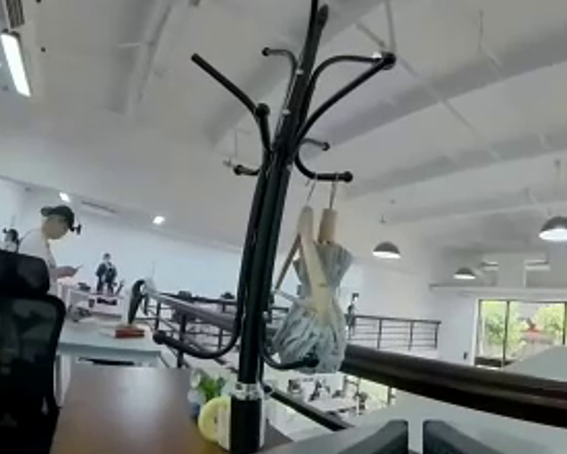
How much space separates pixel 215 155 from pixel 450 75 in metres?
3.819

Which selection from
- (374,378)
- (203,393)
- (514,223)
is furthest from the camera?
(514,223)

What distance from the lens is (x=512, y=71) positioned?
2.479 meters

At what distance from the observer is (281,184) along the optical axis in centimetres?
53.9

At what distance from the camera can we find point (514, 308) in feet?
13.091

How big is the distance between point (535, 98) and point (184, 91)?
13.583 feet

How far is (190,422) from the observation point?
2.685 ft

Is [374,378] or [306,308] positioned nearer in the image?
[306,308]

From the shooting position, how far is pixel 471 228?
485.4cm

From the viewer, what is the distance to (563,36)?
1858mm

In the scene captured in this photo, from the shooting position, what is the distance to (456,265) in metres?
4.769

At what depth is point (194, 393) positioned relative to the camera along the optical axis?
0.817m

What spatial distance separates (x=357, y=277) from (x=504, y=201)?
2.891 meters

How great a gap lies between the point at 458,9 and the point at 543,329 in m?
4.752

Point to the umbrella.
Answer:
(312, 316)

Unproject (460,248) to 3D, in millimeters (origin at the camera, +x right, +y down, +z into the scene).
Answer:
(3047, 321, 4849)

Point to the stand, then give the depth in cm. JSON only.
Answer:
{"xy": [256, 289], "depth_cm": 49.2}

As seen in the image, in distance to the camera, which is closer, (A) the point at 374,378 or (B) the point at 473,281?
(A) the point at 374,378

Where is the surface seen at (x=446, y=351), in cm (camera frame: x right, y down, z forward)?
(249.8, 201.7, 424.4)
